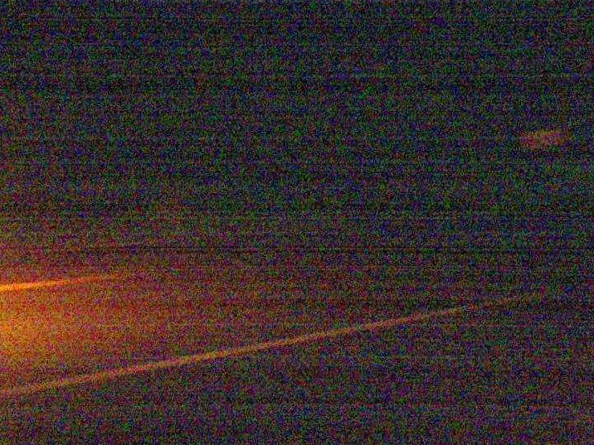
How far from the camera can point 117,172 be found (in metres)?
18.1

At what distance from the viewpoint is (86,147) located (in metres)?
19.3

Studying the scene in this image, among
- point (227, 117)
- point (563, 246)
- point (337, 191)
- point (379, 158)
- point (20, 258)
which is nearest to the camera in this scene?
point (20, 258)

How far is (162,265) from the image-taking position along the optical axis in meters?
10.7

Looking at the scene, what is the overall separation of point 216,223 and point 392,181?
24.2 feet

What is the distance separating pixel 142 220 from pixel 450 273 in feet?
22.1

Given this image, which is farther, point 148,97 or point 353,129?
point 353,129

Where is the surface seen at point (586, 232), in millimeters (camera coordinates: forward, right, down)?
(15101, 5289, 173)

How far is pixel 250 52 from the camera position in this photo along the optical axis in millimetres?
27360

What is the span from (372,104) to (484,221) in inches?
383

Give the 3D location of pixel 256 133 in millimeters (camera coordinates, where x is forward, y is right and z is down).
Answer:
(23315, -1150, -2459)

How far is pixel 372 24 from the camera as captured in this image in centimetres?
3086

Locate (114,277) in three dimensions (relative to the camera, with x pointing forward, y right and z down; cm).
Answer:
(977, -213, 61)

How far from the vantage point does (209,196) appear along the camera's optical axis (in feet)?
56.6

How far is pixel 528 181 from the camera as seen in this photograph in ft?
75.2

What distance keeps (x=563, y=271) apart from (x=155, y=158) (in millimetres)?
12137

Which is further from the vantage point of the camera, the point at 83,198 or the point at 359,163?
the point at 359,163

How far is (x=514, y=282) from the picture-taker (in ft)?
31.1

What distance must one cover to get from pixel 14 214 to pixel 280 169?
8.25 metres

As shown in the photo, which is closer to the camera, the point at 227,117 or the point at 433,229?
the point at 433,229

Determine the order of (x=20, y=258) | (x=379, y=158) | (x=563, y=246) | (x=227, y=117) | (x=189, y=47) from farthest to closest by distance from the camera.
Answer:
(x=189, y=47)
(x=227, y=117)
(x=379, y=158)
(x=563, y=246)
(x=20, y=258)

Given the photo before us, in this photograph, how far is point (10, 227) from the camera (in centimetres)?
1343

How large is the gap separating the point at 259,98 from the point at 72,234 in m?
11.8
